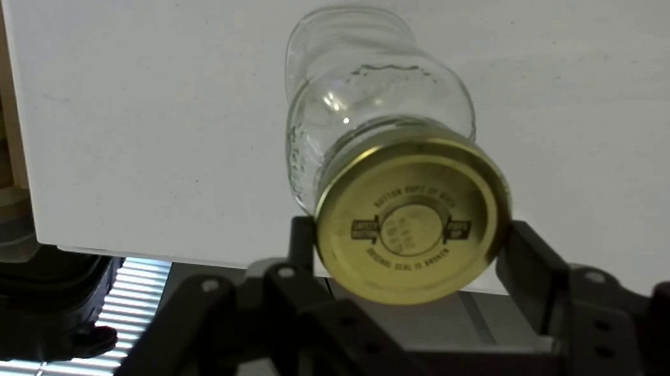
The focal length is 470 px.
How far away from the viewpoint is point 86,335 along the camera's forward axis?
2.529 feet

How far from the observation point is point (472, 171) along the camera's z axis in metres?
0.153

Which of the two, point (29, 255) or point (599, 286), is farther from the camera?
point (29, 255)

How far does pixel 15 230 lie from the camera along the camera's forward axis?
16.96 inches

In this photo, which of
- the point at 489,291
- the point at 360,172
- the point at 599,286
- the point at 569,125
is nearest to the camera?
the point at 599,286

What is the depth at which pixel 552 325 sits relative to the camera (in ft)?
0.431

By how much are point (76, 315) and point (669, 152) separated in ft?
2.600

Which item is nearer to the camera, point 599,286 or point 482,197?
point 599,286

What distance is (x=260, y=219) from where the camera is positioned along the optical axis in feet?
1.238

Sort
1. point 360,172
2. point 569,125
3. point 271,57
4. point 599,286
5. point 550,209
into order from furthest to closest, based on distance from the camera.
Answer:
point 550,209, point 569,125, point 271,57, point 360,172, point 599,286

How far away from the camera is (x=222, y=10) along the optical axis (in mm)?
294

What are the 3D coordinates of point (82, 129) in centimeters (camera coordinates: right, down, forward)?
(-17.7, -4.1, 32.7)

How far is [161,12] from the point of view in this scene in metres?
0.292

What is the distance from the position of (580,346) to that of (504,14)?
0.894 feet

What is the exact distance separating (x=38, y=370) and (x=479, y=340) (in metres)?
0.701

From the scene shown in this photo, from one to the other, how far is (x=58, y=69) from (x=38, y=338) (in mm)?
590

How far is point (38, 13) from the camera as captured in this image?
287 mm

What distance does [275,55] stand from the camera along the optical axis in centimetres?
31.1

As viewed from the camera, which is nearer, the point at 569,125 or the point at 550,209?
the point at 569,125

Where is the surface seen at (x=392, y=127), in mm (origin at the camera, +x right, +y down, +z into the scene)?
(19, -20, 156)

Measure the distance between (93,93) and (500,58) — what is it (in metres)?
0.278

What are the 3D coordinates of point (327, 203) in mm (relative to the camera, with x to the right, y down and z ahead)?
(-3, 5, 155)

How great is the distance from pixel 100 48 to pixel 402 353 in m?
0.295
